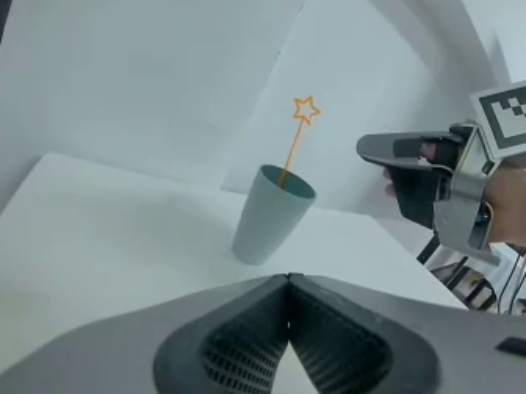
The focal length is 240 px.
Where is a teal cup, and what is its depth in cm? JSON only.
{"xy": [273, 213], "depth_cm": 25.9}
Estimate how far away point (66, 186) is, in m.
0.24
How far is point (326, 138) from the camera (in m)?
0.71
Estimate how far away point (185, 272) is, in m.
0.24
